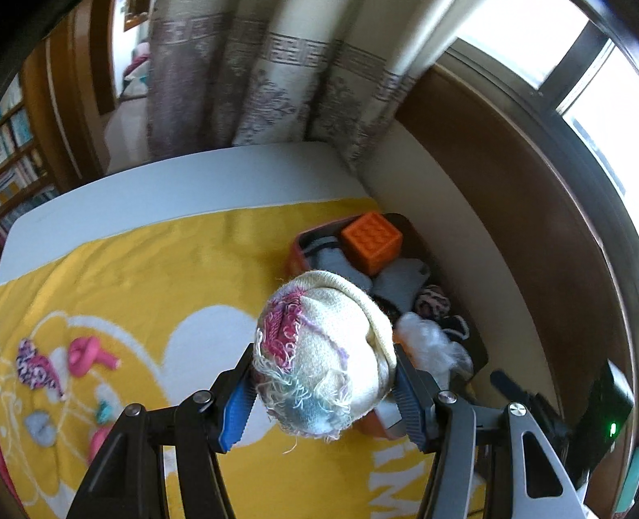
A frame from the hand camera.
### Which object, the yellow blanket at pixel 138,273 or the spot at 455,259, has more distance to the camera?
The spot at 455,259.

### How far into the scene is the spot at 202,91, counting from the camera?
Approximately 0.379 metres.

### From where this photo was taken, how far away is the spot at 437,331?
Approximately 0.228 metres.

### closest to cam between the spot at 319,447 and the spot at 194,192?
The spot at 319,447.

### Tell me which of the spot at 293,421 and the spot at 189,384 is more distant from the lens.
The spot at 189,384.

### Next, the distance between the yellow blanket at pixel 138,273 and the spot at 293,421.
Approximately 0.291 metres.

